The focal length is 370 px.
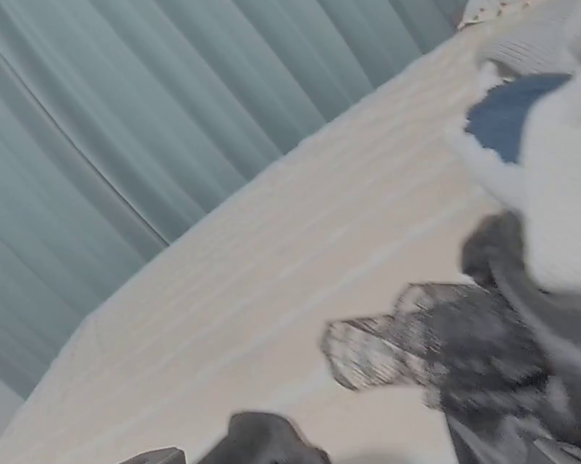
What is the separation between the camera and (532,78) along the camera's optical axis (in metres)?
0.13

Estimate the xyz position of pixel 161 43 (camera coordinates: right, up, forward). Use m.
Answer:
(-0.458, 0.656, 1.228)

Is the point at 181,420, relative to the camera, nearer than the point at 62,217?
Yes

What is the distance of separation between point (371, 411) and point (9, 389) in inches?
109.13

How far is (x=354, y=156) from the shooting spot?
510 mm

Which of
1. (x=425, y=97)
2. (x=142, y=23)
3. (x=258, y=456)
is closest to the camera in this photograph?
(x=258, y=456)

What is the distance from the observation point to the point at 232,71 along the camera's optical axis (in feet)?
4.13

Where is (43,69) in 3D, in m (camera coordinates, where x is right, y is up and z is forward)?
(-0.960, 0.627, 1.273)

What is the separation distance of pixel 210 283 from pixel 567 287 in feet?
1.50

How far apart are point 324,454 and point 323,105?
1268mm

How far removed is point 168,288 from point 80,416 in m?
0.27

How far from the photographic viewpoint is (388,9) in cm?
114.7

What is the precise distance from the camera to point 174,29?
1.21 meters

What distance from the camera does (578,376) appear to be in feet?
0.19

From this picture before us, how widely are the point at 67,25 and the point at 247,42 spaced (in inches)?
26.91

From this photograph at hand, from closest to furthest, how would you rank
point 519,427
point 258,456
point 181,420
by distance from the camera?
1. point 519,427
2. point 258,456
3. point 181,420

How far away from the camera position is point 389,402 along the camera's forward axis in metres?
0.15

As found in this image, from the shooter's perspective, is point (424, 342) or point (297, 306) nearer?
point (424, 342)

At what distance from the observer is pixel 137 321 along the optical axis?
0.64 metres

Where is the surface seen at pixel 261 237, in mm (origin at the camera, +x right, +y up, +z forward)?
(-38, -7, 497)

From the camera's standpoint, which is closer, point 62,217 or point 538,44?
point 538,44

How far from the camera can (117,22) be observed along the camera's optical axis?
120.1 cm

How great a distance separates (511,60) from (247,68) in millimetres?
1196
